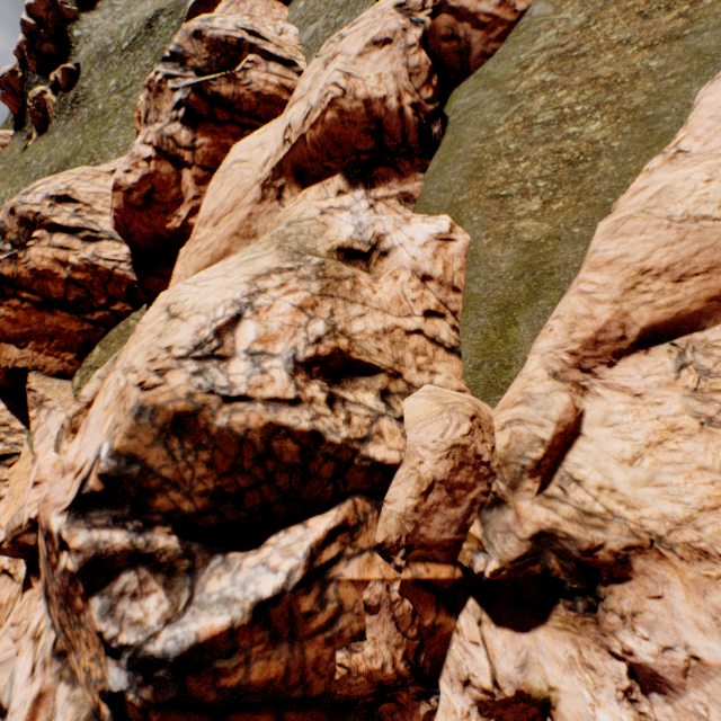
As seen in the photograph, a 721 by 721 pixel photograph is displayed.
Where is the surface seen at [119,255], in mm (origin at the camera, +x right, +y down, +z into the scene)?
(-15523, -6798, 23266)

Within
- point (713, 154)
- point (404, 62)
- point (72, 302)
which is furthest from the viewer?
point (72, 302)

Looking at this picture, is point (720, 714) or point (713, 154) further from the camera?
point (713, 154)

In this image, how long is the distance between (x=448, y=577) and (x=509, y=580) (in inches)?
48.1

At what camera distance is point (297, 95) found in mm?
17219

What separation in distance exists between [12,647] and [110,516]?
50.2 feet

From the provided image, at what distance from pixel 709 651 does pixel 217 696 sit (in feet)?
26.5

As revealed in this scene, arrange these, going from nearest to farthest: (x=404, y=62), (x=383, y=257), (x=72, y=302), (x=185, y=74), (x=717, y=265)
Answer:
(x=717, y=265)
(x=383, y=257)
(x=404, y=62)
(x=185, y=74)
(x=72, y=302)

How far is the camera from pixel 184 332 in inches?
323

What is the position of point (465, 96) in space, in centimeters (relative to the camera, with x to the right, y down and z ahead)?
(429, -1076, 1468)

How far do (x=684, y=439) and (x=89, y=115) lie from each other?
64.2 m

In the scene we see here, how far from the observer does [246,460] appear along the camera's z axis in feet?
24.4

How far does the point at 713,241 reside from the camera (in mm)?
6875

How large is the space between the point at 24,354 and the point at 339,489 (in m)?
27.7

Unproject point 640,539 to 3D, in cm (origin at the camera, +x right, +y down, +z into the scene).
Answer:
(485, 309, 625)

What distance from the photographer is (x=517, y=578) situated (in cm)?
734

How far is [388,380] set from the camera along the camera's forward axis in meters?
9.15

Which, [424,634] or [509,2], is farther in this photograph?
[509,2]

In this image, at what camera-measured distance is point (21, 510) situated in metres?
16.3

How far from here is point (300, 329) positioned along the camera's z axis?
339 inches

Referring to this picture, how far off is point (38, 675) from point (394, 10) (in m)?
23.9

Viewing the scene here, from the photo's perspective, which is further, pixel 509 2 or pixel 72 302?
pixel 72 302

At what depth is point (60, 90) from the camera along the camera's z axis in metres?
50.8
